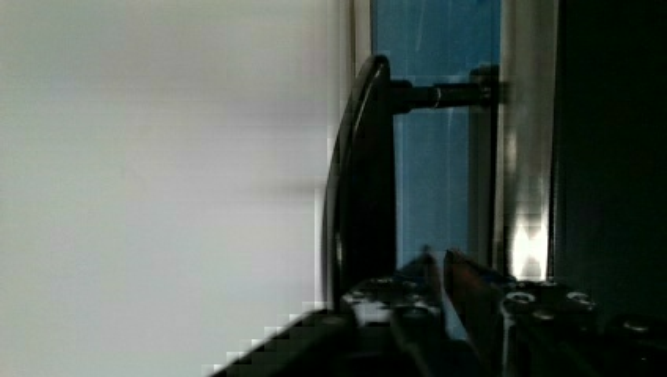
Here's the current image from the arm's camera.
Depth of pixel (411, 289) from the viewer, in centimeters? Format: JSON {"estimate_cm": 13.3}
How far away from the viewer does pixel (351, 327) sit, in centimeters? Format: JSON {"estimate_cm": 11.0}
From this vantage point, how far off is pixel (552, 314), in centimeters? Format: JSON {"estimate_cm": 11.9}
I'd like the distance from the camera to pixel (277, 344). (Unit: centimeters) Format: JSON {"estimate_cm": 9.9}
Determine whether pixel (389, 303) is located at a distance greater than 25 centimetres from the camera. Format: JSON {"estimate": false}
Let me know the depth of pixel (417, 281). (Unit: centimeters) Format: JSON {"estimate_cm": 14.1}
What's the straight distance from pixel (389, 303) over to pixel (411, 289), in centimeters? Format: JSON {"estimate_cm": 1.4}
